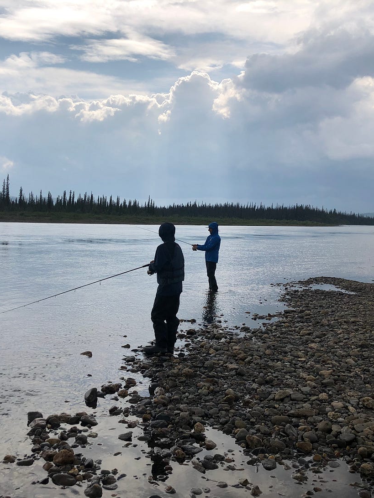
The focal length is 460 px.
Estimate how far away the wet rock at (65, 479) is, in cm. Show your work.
Edges: (50, 477), (76, 481)
Real size ≈ 28.4 cm
Size in the image = √((76 − 50)² + (481 − 477)²) = 26 px
Depth = focal length × real size ÷ size in the image = 460 × 28.4 ÷ 26 = 502.5 cm
